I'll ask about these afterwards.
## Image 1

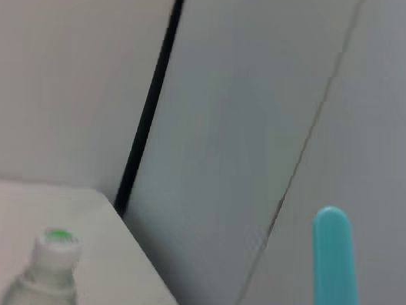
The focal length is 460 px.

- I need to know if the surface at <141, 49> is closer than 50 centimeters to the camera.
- no
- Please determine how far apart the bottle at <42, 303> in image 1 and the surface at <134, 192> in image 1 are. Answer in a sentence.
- I get 52.9 centimeters.
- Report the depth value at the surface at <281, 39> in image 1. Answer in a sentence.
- The camera is 54.9 centimeters from the surface at <281, 39> in image 1.
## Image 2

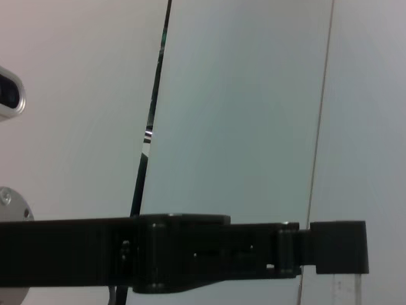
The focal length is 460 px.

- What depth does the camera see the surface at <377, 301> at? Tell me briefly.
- Close to 44.7 centimeters.
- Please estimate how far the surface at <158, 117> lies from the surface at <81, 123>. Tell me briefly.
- About 13.6 centimeters.
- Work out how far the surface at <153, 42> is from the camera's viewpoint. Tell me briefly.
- 85.9 centimeters.
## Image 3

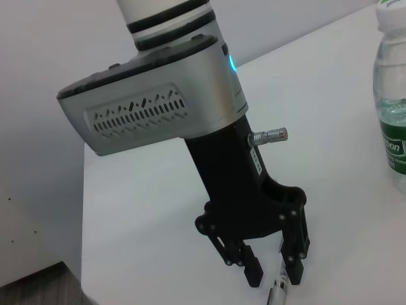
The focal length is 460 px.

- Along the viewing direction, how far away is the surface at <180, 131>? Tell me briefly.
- Close to 29.1 centimeters.
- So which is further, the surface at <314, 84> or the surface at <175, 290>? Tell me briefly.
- The surface at <314, 84>, I'd say.
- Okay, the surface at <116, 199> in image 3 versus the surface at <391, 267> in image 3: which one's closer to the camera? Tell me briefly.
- Looks like the surface at <391, 267> in image 3.
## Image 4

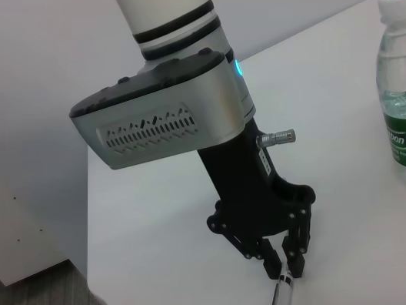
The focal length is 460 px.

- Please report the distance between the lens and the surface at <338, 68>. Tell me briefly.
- Close to 66.8 centimeters.
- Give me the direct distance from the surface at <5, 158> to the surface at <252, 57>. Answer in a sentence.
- I'd say 46.7 centimeters.
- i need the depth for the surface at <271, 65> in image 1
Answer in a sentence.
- Its depth is about 56.1 centimeters.
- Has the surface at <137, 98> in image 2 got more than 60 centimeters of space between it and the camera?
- yes
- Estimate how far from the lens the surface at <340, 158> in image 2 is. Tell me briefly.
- Somewhere near 51.7 centimeters.
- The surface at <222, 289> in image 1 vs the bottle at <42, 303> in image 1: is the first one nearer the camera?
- no
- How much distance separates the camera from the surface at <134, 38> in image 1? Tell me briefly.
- Somewhere near 78.2 centimeters.
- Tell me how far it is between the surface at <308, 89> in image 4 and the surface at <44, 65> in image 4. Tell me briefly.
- roughly 42.2 centimeters
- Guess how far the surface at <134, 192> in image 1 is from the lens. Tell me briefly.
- Estimated at 86.7 centimeters.
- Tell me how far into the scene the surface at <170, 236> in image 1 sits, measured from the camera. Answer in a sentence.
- It's about 72.9 centimeters away.
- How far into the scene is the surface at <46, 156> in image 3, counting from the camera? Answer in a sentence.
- It's 84.9 centimeters away.
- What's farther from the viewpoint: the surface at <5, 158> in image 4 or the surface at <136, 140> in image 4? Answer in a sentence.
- The more distant is the surface at <5, 158> in image 4.
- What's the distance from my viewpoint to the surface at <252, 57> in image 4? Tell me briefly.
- Somewhere near 83.1 centimeters.
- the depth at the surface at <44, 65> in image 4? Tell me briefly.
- About 77.1 centimeters from the camera.
